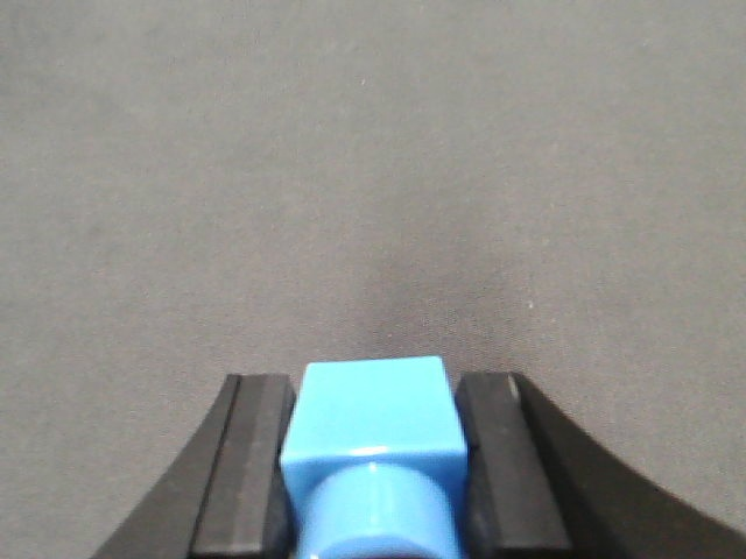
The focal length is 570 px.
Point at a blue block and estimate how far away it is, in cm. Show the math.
Location: (374, 454)
Endpoints: (281, 457), (466, 457)
Size in the image = 466 - 281 = 185 px
Physical size ≈ 2.8 cm
Distance from the camera = focal length * physical size / size in the image = 570 * 2.8 / 185 = 8.6 cm
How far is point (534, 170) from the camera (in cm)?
42.8
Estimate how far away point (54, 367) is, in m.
0.38
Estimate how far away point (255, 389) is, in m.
0.10
